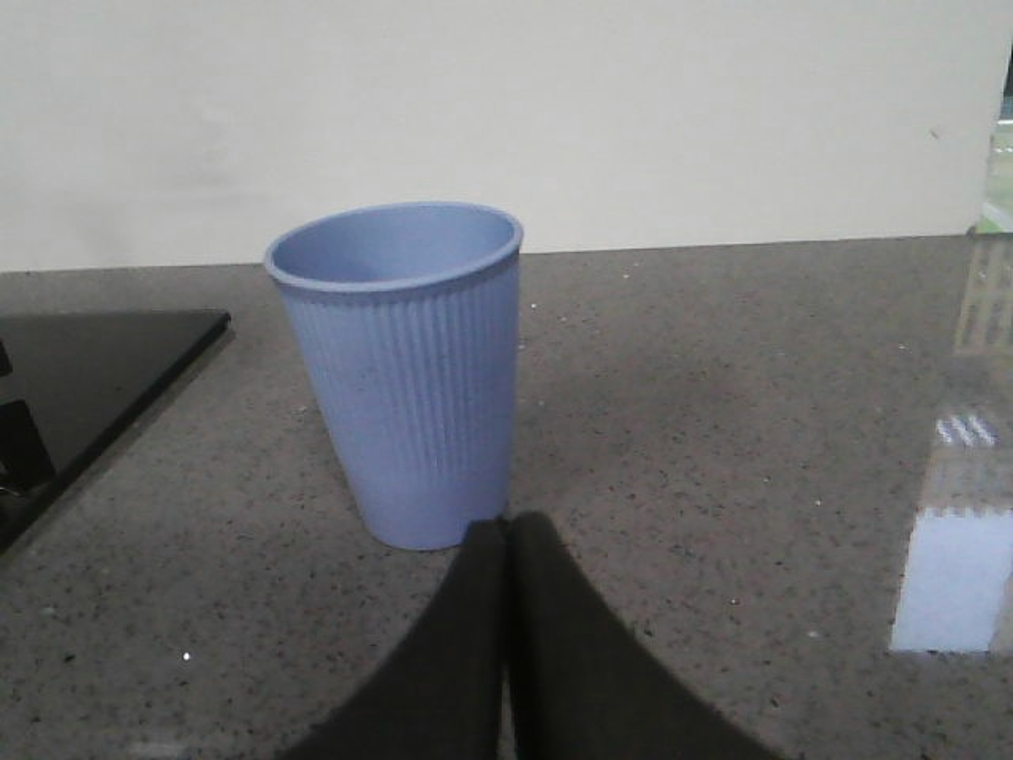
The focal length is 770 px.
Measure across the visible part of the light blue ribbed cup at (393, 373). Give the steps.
Real size ≈ 12.4 cm
Endpoints: (393, 205), (393, 545)
Size in the image = 545 - 205 = 340 px
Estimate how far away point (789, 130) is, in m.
0.496
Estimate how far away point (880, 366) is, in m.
0.370
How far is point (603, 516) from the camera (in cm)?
28.4
